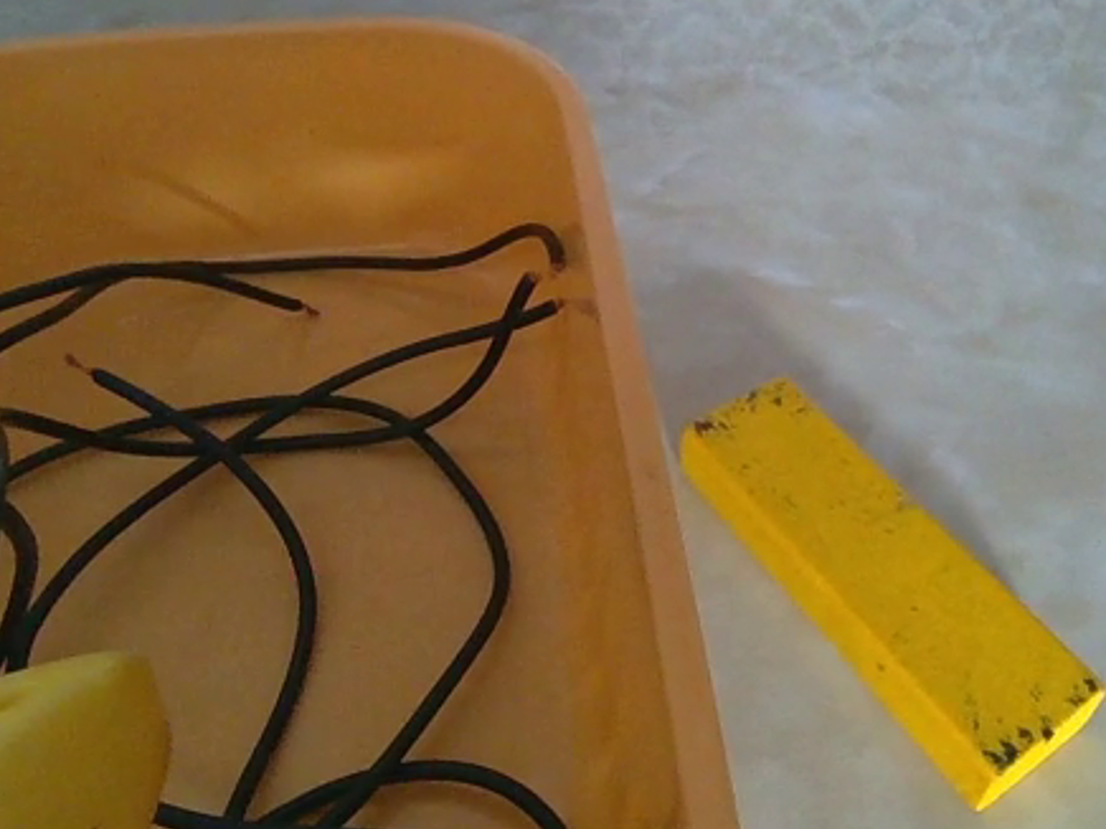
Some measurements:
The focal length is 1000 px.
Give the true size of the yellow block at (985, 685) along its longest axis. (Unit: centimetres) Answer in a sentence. A ruler laid along the yellow block at (985, 685) would read about 9.0 cm.
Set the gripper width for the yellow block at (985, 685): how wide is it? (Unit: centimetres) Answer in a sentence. A grasp on the yellow block at (985, 685) requires a jaw opening of about 3.1 cm.
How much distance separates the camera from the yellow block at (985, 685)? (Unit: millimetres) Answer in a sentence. In camera coordinates, the yellow block at (985, 685) has a depth of 171 mm.
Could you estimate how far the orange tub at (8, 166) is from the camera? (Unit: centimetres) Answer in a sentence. From the viewpoint of this photo, the orange tub at (8, 166) is 22.4 cm away.
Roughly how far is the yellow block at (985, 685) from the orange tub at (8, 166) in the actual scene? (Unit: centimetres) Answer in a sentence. From the yellow block at (985, 685) to the orange tub at (8, 166) it is 23.2 cm.
